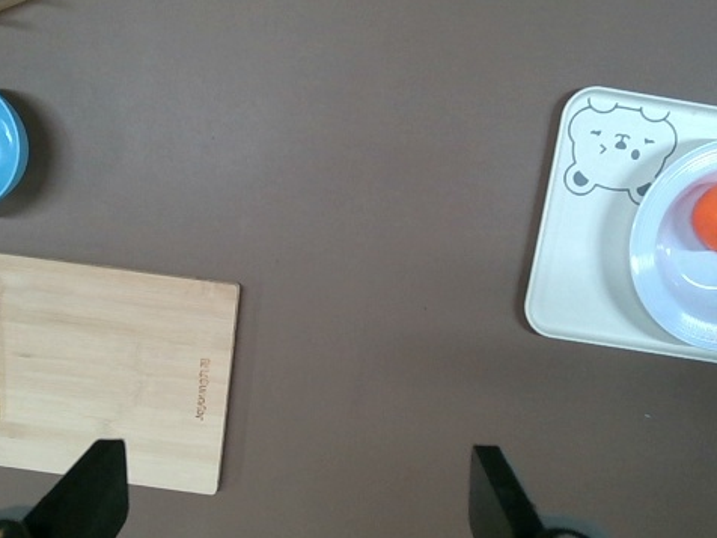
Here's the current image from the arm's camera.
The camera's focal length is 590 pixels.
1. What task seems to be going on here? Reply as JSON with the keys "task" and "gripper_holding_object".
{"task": "tabletop manipulation of kitchen-style items, exact goal unclear", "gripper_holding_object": false}
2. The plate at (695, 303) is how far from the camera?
Approx. 645 mm
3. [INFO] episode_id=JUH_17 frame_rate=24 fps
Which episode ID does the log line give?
The episode ID is JUH_17.
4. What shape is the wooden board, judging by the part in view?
It looks rectangular.
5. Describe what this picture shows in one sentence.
A gripper is held above a brownish-grey surface with a wooden board, part of a blue item, and a pale tray with a bear drawing that holds a dish with an orange object in it.
